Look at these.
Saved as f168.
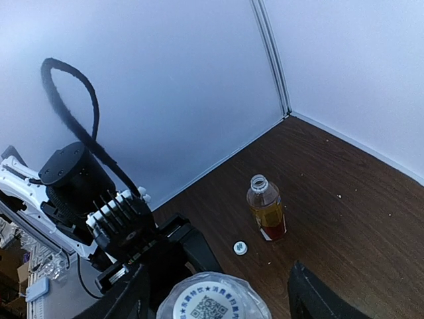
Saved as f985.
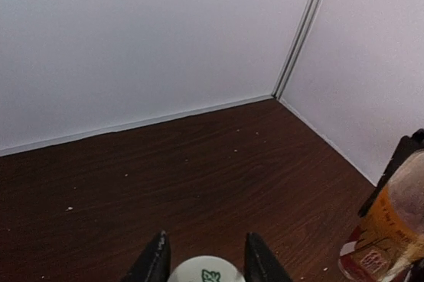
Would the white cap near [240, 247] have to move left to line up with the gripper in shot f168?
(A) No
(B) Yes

B

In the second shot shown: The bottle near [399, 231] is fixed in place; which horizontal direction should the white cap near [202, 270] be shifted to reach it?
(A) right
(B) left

A

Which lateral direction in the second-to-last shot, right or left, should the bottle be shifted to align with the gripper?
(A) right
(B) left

B

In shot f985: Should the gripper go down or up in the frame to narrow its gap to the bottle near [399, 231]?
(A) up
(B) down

B

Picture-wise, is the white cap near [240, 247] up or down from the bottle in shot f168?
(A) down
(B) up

A

